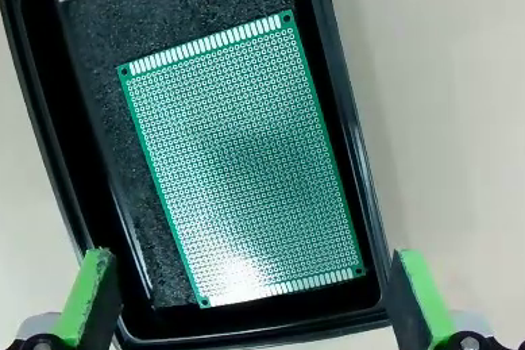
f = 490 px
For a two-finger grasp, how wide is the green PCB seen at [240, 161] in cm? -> Something like 8.0 cm.
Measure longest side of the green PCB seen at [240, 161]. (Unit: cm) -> Roughly 12.2 cm at its longest.
